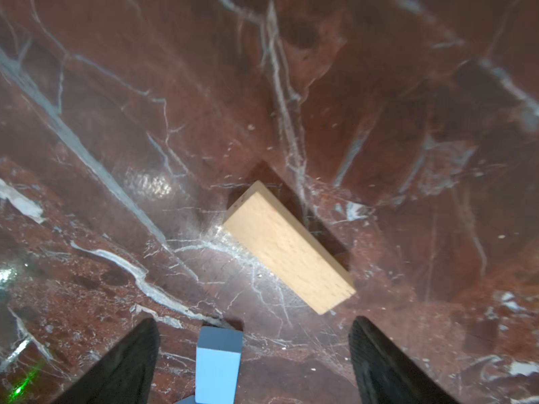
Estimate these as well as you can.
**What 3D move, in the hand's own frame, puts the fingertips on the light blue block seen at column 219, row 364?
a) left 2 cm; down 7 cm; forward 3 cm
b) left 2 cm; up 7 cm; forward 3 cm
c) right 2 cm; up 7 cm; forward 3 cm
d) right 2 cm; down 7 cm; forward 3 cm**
a

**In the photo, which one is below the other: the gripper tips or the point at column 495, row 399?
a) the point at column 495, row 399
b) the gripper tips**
a

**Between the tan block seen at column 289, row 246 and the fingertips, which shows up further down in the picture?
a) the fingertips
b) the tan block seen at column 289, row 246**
a

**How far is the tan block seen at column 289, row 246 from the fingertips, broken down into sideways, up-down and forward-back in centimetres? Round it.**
Right 2 cm; up 2 cm; forward 3 cm

